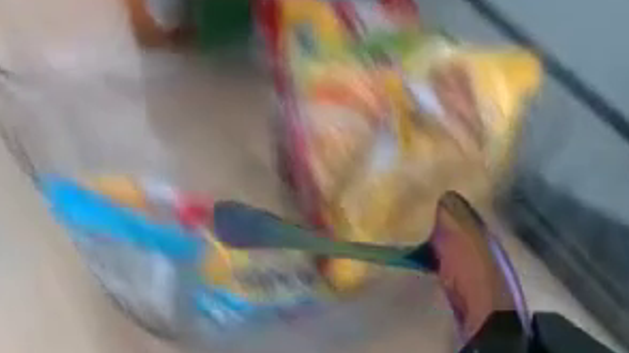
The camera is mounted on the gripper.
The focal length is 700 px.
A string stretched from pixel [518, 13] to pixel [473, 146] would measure 1910 mm.
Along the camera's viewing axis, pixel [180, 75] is 541 mm out.
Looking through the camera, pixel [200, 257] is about 330 mm away.
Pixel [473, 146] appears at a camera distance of 340 mm.
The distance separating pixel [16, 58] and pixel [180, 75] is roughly 113 mm.
